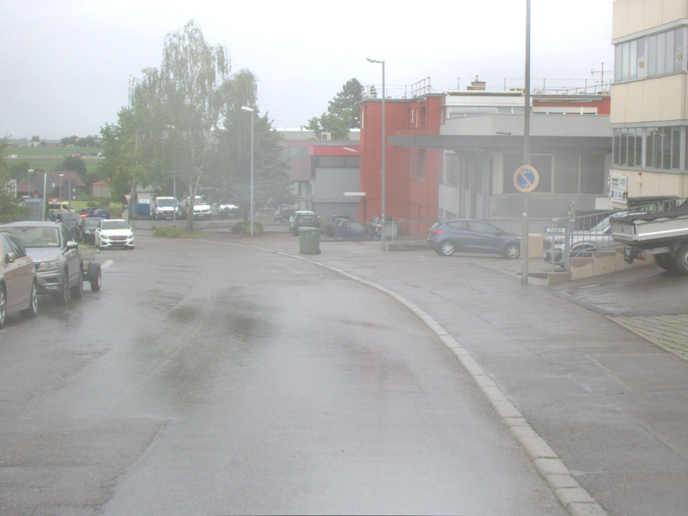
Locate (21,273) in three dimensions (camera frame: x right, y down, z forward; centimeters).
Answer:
(-473, 23, 2158)

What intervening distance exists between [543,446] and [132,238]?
218 feet

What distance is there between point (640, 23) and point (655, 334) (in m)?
38.0

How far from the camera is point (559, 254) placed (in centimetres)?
3972

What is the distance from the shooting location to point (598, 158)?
70.5 m

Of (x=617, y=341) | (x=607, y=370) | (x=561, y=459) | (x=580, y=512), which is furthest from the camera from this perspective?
(x=617, y=341)

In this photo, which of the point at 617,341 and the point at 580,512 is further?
the point at 617,341

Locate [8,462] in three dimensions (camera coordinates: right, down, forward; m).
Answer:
(-2.13, 1.29, 9.33)

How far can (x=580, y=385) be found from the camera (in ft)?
44.6

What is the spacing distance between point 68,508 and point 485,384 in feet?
21.6

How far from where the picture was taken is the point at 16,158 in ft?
128

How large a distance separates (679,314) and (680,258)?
860 cm

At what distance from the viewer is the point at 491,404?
497 inches

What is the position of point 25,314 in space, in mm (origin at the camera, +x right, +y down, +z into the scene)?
(-5295, 938, 24478)

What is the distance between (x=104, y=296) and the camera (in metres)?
30.4

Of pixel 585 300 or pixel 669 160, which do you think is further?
pixel 669 160

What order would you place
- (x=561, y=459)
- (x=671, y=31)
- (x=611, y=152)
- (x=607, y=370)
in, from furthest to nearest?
1. (x=611, y=152)
2. (x=671, y=31)
3. (x=607, y=370)
4. (x=561, y=459)

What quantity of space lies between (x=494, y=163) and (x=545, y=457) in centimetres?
6498

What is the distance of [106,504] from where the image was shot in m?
8.06

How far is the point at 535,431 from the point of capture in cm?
1094

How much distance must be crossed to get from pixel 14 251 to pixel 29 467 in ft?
46.0

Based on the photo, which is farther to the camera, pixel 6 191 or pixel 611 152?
pixel 611 152

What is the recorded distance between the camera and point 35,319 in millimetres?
23321
